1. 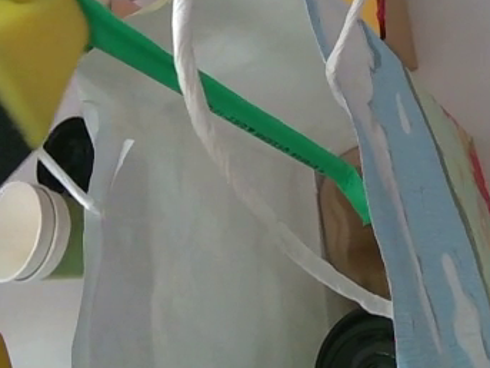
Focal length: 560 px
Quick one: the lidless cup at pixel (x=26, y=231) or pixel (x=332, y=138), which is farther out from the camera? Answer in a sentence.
I'd go with the lidless cup at pixel (x=26, y=231).
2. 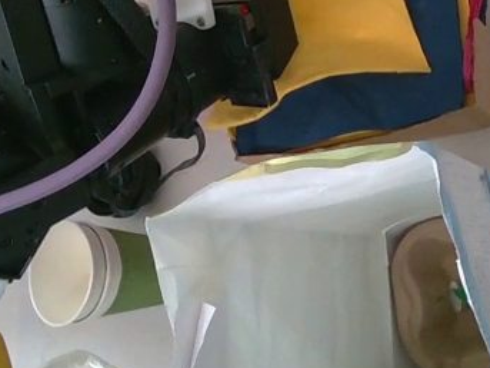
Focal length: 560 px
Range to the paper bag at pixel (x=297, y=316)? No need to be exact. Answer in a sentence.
The camera is 29 cm from the paper bag at pixel (x=297, y=316).
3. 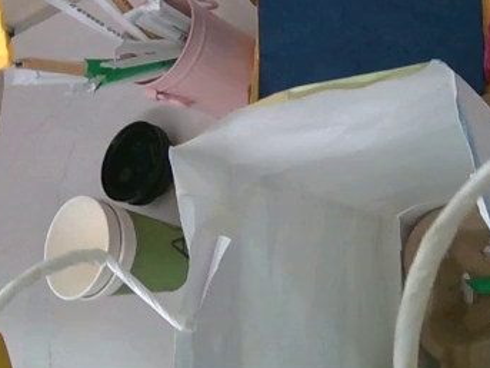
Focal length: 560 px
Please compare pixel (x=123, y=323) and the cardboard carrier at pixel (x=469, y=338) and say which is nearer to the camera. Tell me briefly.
Looks like the cardboard carrier at pixel (x=469, y=338).
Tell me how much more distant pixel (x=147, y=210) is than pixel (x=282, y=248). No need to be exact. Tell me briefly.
35 cm behind.
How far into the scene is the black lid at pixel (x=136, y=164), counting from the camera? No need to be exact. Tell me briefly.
Maybe 62 cm.
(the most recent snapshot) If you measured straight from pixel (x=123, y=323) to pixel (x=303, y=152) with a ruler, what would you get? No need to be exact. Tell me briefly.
Around 44 cm, point to point.
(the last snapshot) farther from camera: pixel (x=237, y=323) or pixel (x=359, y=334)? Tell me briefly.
Pixel (x=359, y=334).
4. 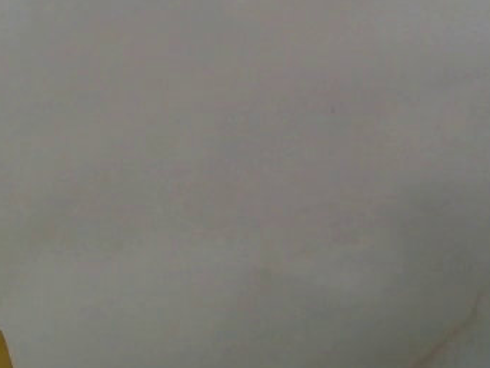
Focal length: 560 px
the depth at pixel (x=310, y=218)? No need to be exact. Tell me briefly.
15 cm, roughly.
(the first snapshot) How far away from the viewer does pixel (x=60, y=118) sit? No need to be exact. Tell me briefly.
Roughly 71 cm from the viewpoint.
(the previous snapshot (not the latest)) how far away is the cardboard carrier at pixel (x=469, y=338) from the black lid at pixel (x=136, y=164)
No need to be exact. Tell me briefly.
About 39 cm apart.
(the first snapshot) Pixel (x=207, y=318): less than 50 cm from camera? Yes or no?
Yes.
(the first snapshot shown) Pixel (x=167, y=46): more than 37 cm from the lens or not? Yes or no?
No.
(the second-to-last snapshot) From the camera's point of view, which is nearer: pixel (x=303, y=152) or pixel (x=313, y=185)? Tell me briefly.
Pixel (x=303, y=152), I think.
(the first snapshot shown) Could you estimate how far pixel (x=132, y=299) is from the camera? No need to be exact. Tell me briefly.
25 cm from the camera.
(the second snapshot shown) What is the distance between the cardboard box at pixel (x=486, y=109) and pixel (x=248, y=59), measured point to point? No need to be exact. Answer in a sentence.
I'd say 16 cm.
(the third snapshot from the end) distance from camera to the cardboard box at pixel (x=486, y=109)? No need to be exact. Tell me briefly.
About 36 cm.
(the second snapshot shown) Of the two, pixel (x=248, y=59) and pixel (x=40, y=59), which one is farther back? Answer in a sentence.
The farther one is pixel (x=248, y=59).
